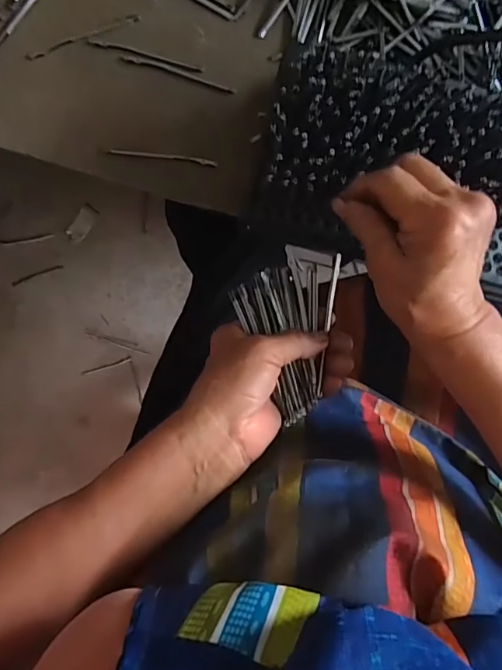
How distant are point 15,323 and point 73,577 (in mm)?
794

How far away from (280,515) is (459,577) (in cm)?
9.8

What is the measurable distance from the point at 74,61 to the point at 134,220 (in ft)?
1.667

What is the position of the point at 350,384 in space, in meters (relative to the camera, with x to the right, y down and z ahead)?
(0.092, 0.045, 0.434)

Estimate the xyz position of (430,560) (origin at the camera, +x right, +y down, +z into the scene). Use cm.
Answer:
(9.4, 11.8, 24.8)

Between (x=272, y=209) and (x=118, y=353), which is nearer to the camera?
(x=272, y=209)

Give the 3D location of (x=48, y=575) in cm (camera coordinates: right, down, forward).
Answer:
(-11.5, 13.7, 26.9)

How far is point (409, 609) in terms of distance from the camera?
247 millimetres

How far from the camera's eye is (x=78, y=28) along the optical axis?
0.432m

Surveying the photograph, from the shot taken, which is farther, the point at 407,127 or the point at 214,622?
the point at 407,127

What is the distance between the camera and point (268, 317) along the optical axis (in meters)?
0.339

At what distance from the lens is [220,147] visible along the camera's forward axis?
1.467 feet

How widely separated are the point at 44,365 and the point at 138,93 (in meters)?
0.670

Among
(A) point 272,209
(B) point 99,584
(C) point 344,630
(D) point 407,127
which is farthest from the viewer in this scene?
(A) point 272,209

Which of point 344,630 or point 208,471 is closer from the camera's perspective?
point 344,630

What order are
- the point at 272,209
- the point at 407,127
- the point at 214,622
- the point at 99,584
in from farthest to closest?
1. the point at 272,209
2. the point at 407,127
3. the point at 99,584
4. the point at 214,622

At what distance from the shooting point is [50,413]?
3.156ft

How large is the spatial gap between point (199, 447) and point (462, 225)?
0.647ft

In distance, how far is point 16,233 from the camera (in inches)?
37.04

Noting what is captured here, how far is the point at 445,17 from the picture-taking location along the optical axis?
1.349 ft

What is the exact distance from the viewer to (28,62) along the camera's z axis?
1.416 feet

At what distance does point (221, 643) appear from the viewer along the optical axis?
18.6 centimetres

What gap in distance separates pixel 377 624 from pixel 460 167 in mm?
293
